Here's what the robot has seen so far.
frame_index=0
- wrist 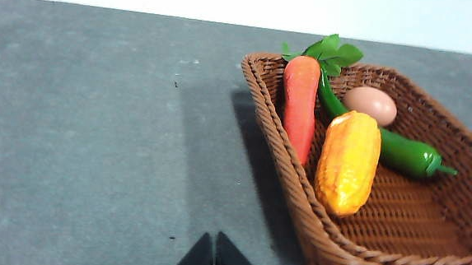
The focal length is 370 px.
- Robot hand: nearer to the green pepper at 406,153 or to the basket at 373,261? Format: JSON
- {"value": "basket"}
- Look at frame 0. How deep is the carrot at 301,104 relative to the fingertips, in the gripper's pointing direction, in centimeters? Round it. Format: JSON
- {"value_cm": 25}
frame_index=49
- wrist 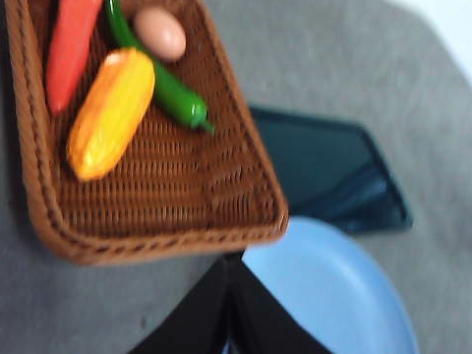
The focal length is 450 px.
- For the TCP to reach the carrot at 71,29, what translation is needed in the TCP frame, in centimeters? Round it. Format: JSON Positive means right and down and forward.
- {"right_cm": -13, "down_cm": -4, "forward_cm": 28}
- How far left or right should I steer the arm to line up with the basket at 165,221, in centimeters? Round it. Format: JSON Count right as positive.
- {"right_cm": -5}
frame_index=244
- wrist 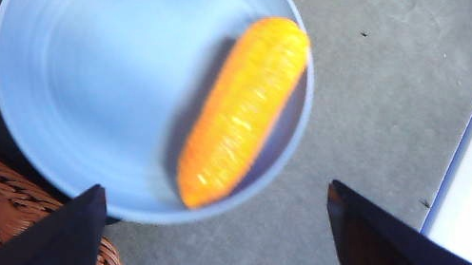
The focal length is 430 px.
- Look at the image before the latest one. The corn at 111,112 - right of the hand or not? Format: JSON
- {"value": false}
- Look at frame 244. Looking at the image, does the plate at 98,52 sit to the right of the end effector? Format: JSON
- {"value": false}
